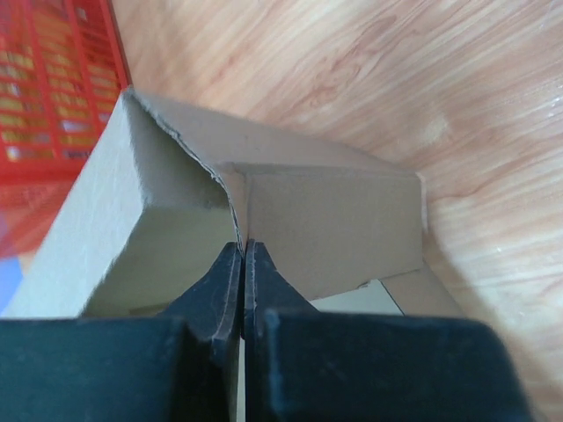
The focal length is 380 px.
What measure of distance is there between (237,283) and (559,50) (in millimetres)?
225

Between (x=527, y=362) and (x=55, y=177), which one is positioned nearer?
(x=527, y=362)

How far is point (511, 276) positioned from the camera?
0.24 meters

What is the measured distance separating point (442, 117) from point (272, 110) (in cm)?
13.5

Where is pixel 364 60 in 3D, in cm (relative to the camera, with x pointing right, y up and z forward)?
(5.9, 10.9, 27.8)

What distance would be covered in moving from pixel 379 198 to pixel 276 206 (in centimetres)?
8.1

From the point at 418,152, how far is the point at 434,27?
0.08 m

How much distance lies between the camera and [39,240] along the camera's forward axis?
0.54 meters

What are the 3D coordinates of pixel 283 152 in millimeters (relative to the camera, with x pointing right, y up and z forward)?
(1, 26, 171)

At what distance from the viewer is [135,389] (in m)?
0.03

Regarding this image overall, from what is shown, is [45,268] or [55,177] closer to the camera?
[45,268]

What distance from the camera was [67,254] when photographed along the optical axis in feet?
0.58

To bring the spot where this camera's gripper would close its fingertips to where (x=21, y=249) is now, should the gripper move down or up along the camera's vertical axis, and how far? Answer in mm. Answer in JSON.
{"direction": "down", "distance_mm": 44}

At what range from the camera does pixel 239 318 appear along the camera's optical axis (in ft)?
0.29

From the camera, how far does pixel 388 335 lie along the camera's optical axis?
3.4 centimetres

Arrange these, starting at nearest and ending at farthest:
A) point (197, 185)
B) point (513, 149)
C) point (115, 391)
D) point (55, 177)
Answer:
point (115, 391)
point (197, 185)
point (513, 149)
point (55, 177)

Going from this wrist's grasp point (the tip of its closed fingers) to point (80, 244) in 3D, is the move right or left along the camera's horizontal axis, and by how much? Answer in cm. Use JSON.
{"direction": "left", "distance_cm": 7.1}

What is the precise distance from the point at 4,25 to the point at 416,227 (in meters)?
0.38

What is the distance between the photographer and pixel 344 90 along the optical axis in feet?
0.94

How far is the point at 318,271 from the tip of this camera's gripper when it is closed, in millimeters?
48

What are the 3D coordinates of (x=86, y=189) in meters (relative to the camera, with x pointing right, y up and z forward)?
(-0.090, 0.010, 0.166)

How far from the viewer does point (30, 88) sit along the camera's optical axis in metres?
0.32

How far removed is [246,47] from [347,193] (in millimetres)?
214

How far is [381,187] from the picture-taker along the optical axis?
0.21 m

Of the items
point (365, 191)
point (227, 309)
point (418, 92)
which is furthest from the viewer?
point (418, 92)

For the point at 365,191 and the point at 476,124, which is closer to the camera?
the point at 365,191

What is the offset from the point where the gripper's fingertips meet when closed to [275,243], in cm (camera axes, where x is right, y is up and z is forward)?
(1.9, 0.4, 0.4)
